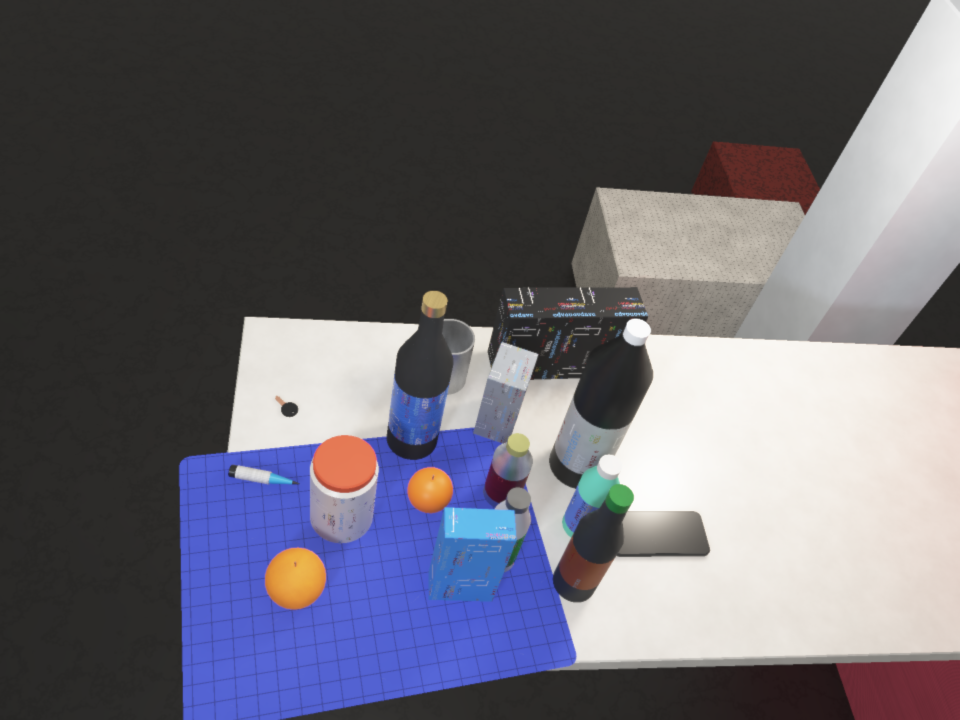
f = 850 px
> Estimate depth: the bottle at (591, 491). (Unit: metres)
1.11
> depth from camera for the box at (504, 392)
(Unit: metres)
1.20
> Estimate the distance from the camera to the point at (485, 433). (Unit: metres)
1.28
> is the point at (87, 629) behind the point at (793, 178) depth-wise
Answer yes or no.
no
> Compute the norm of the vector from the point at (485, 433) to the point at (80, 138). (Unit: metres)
2.15
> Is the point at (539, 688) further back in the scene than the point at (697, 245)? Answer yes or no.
no
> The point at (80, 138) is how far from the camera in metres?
2.77
